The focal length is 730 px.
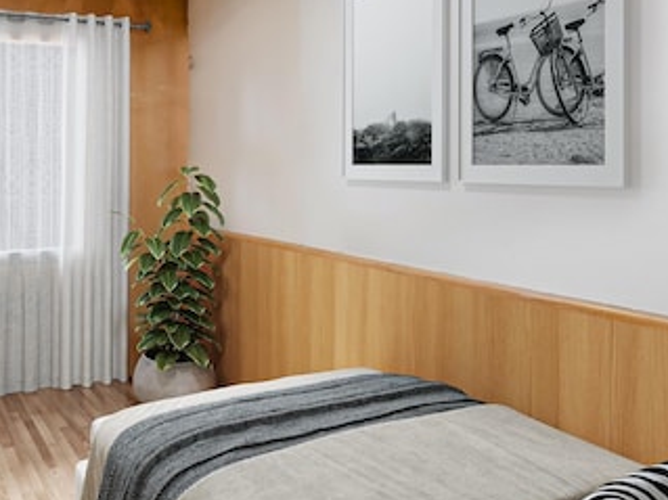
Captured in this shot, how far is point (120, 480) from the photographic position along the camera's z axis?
1949 mm

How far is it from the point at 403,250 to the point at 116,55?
2541mm

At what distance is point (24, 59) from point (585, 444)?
144 inches

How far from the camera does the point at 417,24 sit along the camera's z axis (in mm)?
2635

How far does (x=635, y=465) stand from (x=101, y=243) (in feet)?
11.2

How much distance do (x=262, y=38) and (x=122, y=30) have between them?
1.16 meters

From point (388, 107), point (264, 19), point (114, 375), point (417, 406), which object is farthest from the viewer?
point (114, 375)

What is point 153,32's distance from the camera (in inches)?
180

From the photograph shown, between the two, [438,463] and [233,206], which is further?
[233,206]

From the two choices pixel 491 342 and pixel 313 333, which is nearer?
pixel 491 342

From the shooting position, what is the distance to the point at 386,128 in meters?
2.82

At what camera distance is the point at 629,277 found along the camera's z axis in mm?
2009

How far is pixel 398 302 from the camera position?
9.02 ft

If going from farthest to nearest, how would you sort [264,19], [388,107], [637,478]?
[264,19] > [388,107] > [637,478]

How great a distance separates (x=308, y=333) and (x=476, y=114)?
53.7 inches

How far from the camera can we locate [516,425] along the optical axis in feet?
6.73

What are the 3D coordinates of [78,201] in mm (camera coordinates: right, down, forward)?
(-1566, -297, 4323)

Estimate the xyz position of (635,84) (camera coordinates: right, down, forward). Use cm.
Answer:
(79, -44, 194)

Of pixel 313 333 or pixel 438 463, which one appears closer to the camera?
pixel 438 463

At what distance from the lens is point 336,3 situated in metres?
3.11

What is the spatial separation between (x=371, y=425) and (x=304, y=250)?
1400mm

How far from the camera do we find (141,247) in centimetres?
438

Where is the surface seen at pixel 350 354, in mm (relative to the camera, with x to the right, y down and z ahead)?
(62, 425, 3055)
